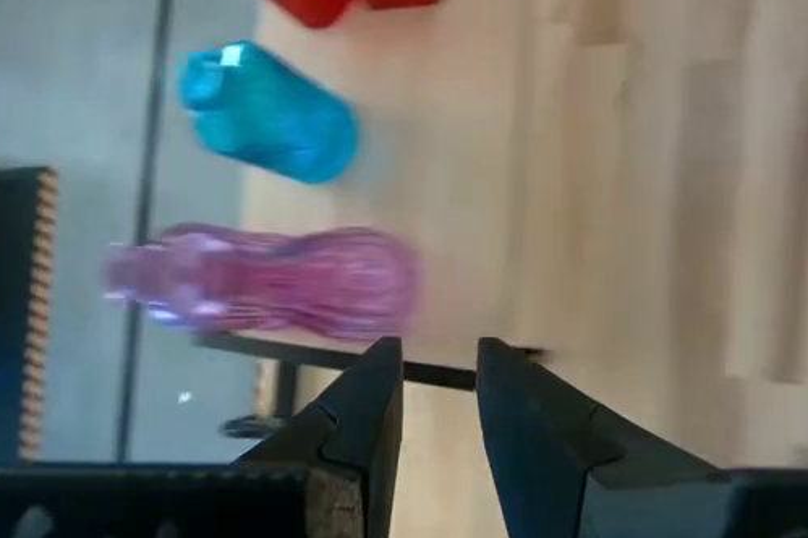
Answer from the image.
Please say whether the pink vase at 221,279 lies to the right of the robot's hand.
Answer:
No
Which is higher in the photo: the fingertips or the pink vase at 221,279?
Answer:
The pink vase at 221,279
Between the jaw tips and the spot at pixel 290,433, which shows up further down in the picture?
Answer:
The spot at pixel 290,433
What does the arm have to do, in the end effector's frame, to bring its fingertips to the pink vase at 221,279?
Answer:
Left: 10.3 centimetres, then down: 4.2 centimetres, then forward: 15.7 centimetres
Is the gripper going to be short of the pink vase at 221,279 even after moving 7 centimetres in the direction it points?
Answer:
Yes
